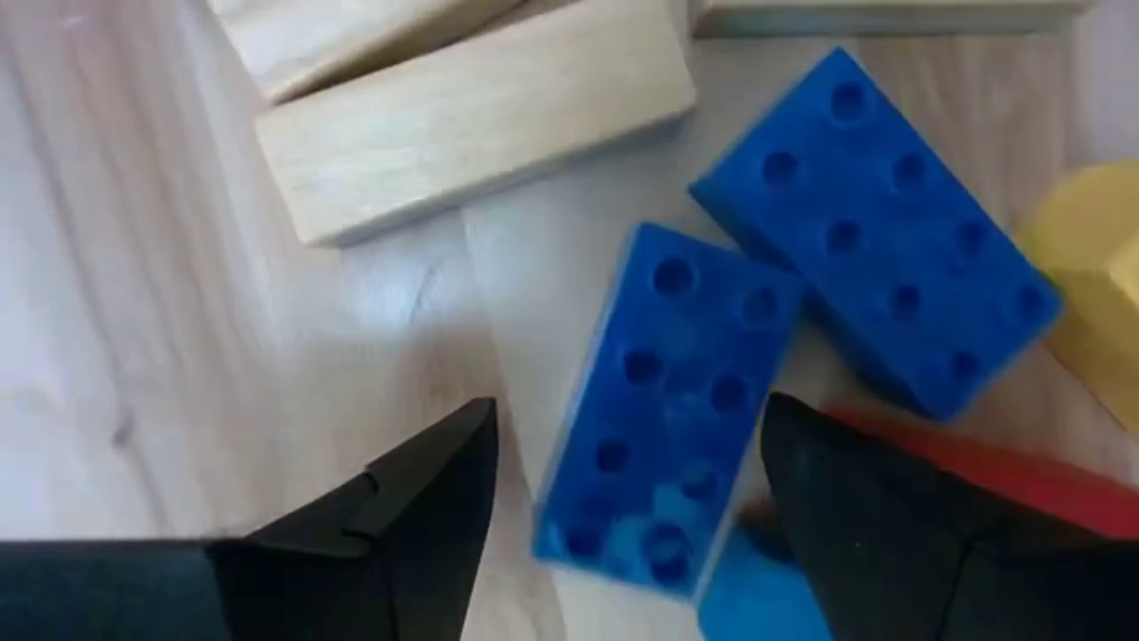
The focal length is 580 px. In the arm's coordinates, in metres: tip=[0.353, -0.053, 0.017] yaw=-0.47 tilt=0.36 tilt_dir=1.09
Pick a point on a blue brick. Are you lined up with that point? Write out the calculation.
Blue brick: pixel (668, 401)
Where the gripper would land: (627, 426)
Offset right in the image ≈ 0.006 m
Offset up in the image ≈ 0.005 m
Image right, in the arm's axes = (cos(yaw), sin(yaw)) = (cos(-0.47), sin(-0.47)) = (0.892, -0.453)
Image up, in the arm's axes = (-sin(yaw), cos(yaw)) = (0.453, 0.892)
Move = offset right * image right + offset up * image up = 0.006 * (0.892, -0.453) + 0.005 * (0.453, 0.892) = (0.008, 0.002) m
Goal = tip + move = (0.353, -0.053) + (0.008, 0.002) = (0.361, -0.051) m
Distance to move = sqrt(0.008^2 + 0.002^2) = 0.008 m
Lined up (within 0.02 m)? 0.008 < 0.02, so yes
